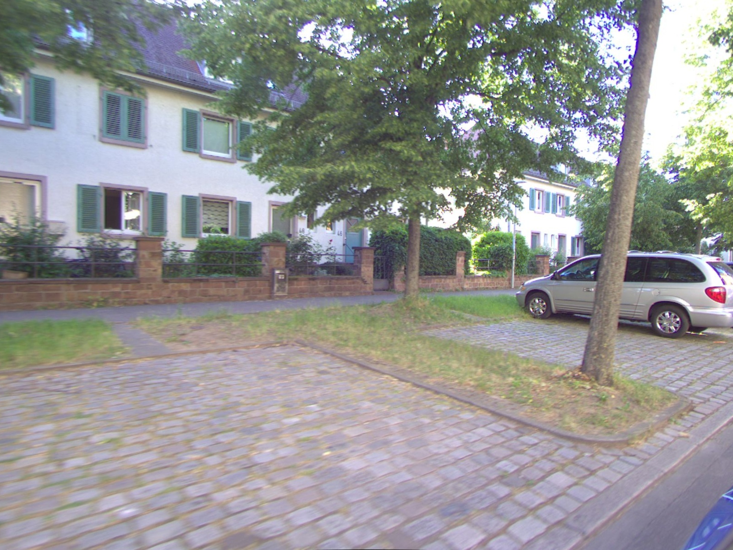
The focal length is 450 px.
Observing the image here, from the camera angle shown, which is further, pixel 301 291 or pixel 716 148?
pixel 716 148

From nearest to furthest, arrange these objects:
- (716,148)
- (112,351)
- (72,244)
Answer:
1. (112,351)
2. (72,244)
3. (716,148)

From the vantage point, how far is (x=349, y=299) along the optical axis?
1293 cm

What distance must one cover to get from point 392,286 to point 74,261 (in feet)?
31.0

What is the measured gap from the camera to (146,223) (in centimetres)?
1447

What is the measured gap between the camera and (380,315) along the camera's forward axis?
1021 centimetres

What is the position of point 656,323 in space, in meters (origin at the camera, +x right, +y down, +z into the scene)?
(6.27, 1.00, 9.78)

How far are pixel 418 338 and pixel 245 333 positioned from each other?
2910 mm

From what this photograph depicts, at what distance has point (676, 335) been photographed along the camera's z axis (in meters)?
9.30

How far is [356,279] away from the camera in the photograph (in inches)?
585

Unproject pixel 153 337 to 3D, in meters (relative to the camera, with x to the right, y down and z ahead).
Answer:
(-3.29, 0.93, 7.09)

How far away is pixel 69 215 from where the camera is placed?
43.2 ft

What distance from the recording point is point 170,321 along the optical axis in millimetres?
7995

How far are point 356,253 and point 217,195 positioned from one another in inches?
209

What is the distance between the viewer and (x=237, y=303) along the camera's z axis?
11.3 meters

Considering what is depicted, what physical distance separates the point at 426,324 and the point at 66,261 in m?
9.22

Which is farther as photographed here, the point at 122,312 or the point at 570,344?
the point at 122,312

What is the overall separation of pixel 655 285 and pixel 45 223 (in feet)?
44.7

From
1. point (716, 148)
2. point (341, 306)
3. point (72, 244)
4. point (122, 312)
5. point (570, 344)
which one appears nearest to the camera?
point (570, 344)

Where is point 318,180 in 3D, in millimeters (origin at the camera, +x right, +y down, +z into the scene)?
(-897, -1684, 8446)

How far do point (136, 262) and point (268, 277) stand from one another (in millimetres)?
3375

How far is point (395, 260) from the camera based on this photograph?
52.2 feet

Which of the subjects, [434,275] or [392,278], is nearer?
[392,278]
